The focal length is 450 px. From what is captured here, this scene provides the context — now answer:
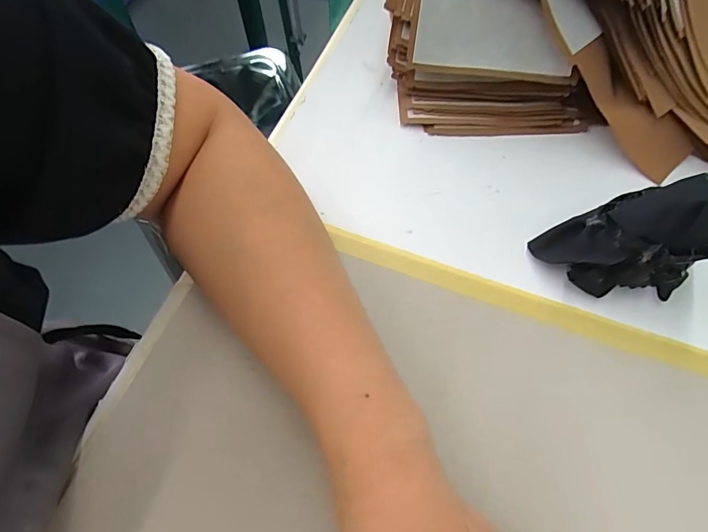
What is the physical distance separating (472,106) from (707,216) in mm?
173

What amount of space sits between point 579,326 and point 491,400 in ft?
0.240

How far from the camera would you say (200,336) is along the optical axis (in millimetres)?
256

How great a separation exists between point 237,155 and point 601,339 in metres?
0.231

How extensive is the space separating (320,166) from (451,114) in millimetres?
110

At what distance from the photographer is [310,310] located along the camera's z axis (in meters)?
0.212

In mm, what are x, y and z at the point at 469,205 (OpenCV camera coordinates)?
(80, -42, 311)

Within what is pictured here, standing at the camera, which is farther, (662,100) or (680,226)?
(662,100)

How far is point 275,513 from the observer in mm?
217

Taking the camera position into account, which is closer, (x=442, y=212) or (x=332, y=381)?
(x=332, y=381)

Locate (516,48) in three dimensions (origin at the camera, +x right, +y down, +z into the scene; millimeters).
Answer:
(117, -157, 322)

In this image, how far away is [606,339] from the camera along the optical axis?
0.849 ft

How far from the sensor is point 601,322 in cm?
26.4

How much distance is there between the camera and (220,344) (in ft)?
0.834

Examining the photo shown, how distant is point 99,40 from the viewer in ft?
0.616

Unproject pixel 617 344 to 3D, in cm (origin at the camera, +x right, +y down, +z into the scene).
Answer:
(15.1, 4.5, 25.8)

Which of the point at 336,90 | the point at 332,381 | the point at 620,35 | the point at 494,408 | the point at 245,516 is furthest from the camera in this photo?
the point at 336,90

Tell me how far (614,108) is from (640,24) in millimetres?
53

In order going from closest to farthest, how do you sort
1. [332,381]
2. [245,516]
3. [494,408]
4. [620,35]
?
[332,381] < [245,516] < [494,408] < [620,35]

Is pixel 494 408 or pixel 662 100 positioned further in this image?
pixel 662 100

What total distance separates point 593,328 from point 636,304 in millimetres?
36

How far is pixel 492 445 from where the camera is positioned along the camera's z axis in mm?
231

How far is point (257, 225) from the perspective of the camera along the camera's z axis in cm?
22.0
